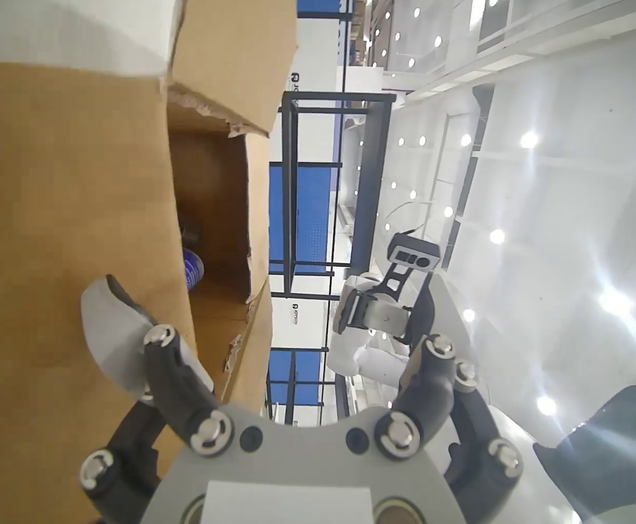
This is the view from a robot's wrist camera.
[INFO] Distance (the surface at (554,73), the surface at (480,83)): 122.2cm.
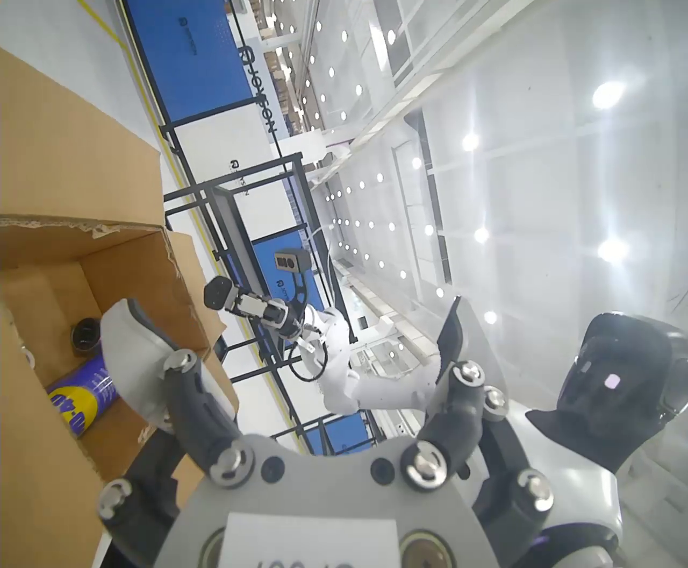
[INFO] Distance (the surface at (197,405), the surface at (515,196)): 543.8cm.
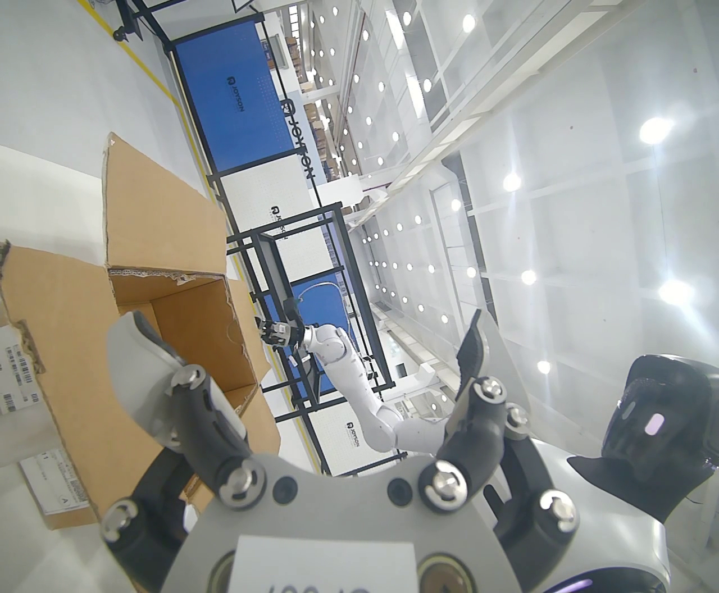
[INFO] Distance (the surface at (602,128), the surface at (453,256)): 307.4cm.
